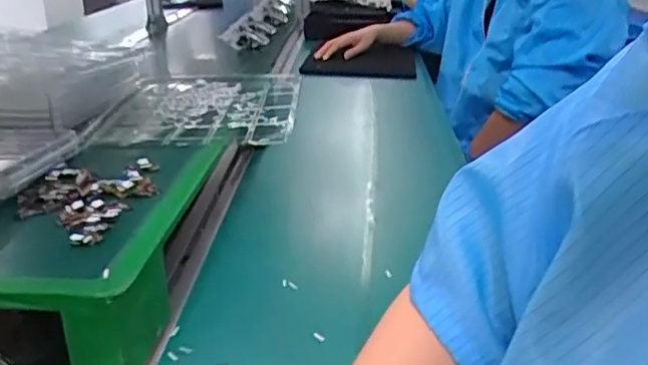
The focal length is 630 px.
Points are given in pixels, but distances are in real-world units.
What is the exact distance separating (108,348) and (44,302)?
51mm

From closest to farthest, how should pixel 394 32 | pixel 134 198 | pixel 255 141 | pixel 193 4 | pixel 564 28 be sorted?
pixel 134 198, pixel 255 141, pixel 564 28, pixel 394 32, pixel 193 4

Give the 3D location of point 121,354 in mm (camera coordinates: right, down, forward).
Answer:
(-137, 117, 425)

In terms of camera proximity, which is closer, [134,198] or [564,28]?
[134,198]

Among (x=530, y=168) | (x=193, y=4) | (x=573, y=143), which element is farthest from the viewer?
(x=193, y=4)

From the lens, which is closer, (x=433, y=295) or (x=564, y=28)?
(x=433, y=295)

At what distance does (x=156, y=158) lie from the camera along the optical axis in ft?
1.997

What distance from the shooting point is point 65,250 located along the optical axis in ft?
1.498

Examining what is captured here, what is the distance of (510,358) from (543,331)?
23 mm

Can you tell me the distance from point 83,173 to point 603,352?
1.515 feet

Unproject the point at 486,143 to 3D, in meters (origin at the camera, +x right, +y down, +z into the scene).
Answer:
(0.325, -0.078, 1.258)

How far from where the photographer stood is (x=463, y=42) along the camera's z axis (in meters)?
1.307

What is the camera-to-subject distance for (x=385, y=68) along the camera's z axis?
1396mm

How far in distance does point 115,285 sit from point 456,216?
0.224 meters

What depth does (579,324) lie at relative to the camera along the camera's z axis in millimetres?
260

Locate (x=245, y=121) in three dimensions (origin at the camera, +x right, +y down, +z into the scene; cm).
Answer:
(-8.9, -6.8, 70.7)

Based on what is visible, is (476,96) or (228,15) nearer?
(476,96)

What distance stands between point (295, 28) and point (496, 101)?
56.3cm

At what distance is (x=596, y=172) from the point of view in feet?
0.807

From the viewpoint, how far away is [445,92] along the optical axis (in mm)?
1304

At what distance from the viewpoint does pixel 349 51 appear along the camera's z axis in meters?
1.346

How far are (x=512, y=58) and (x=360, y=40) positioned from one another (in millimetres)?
336

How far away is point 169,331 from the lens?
501mm
